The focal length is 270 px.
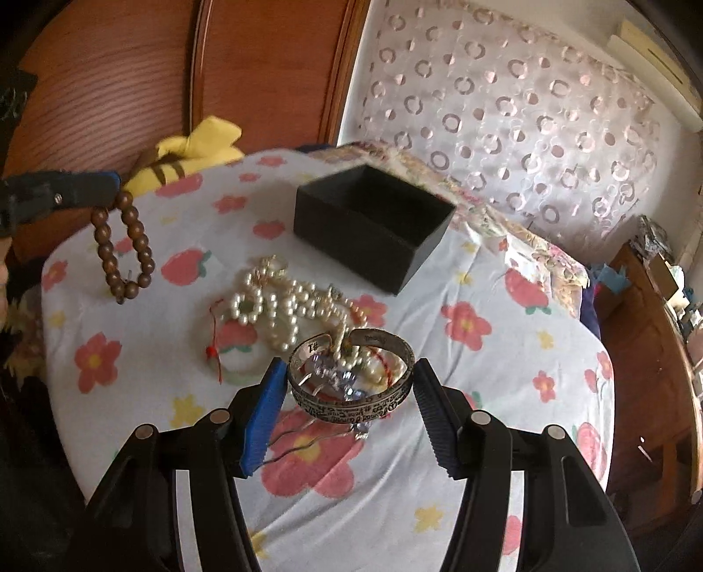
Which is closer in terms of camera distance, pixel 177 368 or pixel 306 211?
pixel 177 368

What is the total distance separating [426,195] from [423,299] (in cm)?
12.7

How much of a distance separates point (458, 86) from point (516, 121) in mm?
471

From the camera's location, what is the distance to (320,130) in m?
1.157

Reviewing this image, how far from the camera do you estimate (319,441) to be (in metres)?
0.151

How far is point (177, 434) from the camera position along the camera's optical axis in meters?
0.067

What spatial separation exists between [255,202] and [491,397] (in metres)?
0.331

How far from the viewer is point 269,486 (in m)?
0.125

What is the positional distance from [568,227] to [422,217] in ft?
6.346

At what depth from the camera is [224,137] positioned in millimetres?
556

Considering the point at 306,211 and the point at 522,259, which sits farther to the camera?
the point at 522,259

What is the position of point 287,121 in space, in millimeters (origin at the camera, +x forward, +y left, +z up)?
(957, 268, 742)

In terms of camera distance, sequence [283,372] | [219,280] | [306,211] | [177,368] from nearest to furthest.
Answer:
[283,372] < [177,368] < [219,280] < [306,211]

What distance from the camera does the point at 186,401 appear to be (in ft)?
0.481

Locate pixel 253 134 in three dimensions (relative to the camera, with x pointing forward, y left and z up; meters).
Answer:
(0.863, 0.371, 0.622)

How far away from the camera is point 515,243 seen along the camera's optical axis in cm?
96.9

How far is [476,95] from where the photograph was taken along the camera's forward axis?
1328mm

